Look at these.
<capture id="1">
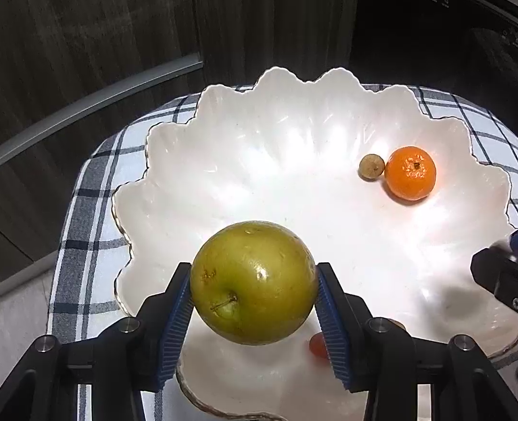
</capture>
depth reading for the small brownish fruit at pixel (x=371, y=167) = 24.0 cm
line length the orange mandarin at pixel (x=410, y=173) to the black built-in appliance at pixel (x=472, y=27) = 44.0 cm
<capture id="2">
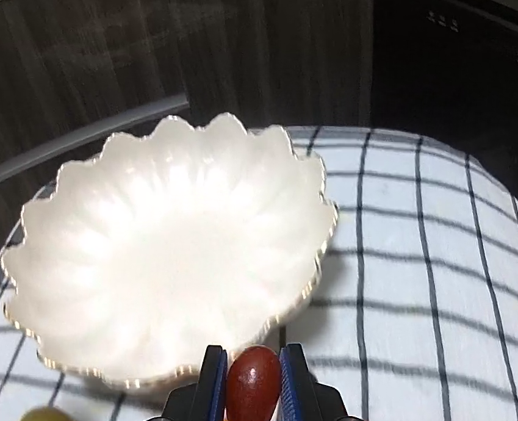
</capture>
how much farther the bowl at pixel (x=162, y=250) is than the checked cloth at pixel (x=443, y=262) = 4.6 cm
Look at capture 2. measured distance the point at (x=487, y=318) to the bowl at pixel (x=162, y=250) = 29.3 cm
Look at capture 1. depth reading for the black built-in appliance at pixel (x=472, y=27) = 36.0 cm
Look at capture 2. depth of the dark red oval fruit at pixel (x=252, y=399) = 9.9 cm
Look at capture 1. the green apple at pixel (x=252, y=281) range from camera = 9.1 cm
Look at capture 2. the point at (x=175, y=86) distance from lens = 69.5 cm
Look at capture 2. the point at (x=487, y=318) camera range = 25.2 cm
